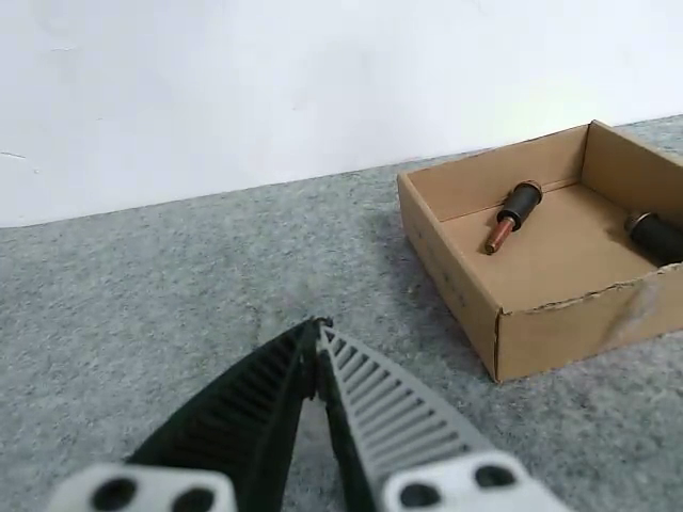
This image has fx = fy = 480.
how much farther the spot at [662, 143] is than the spot at [240, 313] = 0.073 m.
how much farther the spot at [360, 56] is than the spot at [573, 252] = 0.096 m.
the spot at [548, 408] camera distance = 0.227 m.
the spot at [671, 370] distance to camera = 0.230 m.
the spot at [303, 489] z-depth = 0.216 m.
